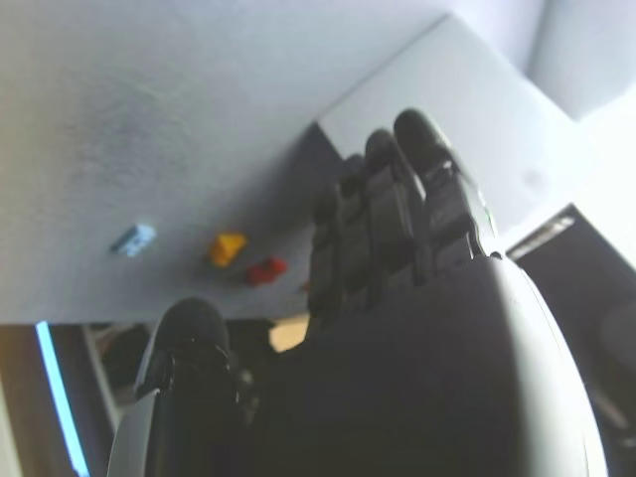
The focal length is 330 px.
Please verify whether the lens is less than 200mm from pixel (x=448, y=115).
No
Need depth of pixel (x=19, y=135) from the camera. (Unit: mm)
176mm
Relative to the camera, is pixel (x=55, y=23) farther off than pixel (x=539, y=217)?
No
